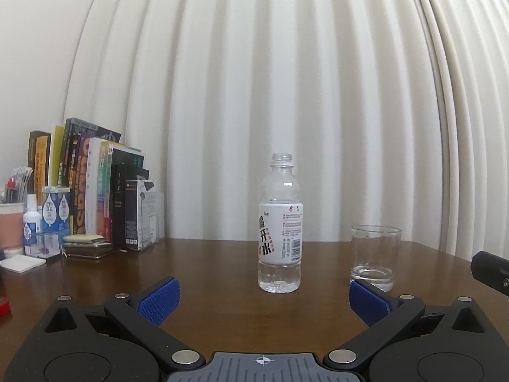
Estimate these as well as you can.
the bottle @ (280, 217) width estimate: 5.3cm
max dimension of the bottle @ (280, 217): 17.4cm
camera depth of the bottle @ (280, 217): 31.0cm
